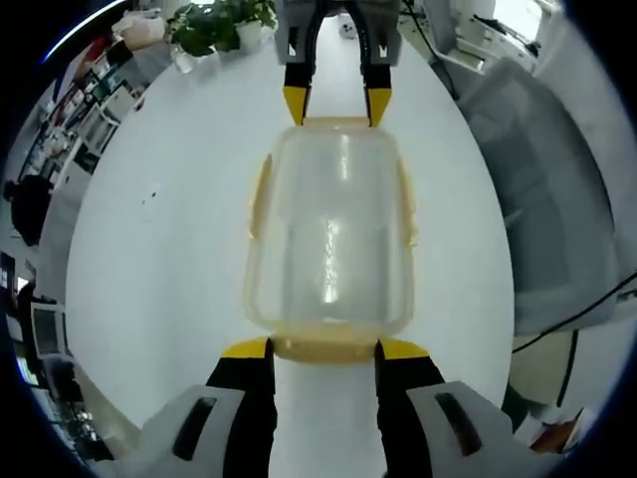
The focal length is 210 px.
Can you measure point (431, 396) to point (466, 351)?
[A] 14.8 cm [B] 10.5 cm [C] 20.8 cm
[C]
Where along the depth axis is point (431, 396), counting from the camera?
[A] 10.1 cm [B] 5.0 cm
[B]
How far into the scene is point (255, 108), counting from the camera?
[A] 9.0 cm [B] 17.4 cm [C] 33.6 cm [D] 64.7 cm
[C]
